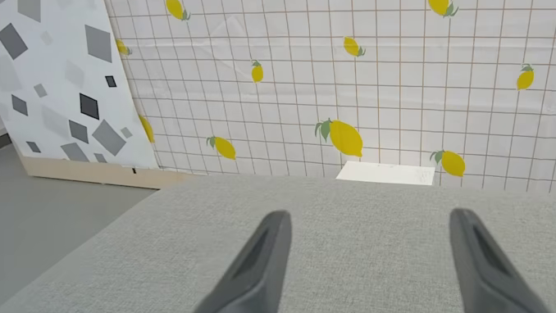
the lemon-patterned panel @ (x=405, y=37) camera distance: 82 cm
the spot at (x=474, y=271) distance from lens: 9 cm
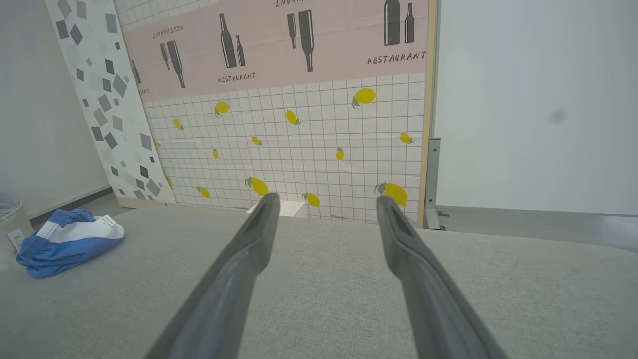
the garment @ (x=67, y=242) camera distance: 39 cm
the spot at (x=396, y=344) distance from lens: 23 cm
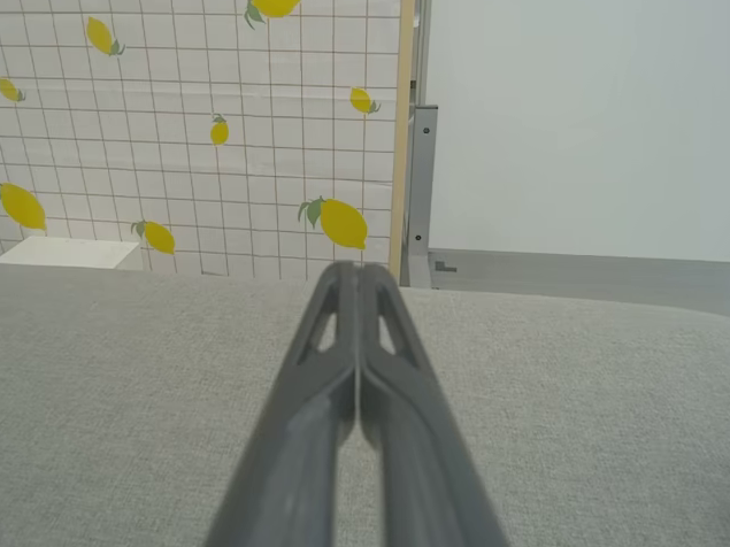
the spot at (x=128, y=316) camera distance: 41 cm
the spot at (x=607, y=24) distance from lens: 94 cm
